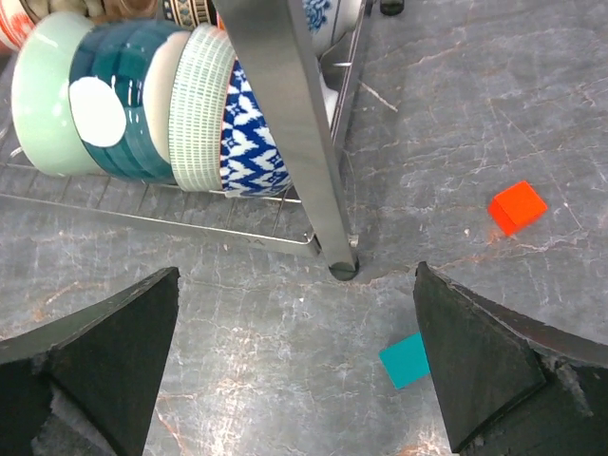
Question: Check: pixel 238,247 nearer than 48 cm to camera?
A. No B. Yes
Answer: B

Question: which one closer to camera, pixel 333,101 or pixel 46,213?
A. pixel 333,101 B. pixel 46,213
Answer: A

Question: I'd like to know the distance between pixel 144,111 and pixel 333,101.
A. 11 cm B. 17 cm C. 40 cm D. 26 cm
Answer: A

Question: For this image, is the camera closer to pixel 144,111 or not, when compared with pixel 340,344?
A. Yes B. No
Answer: A

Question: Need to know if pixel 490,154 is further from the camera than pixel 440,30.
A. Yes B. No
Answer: B

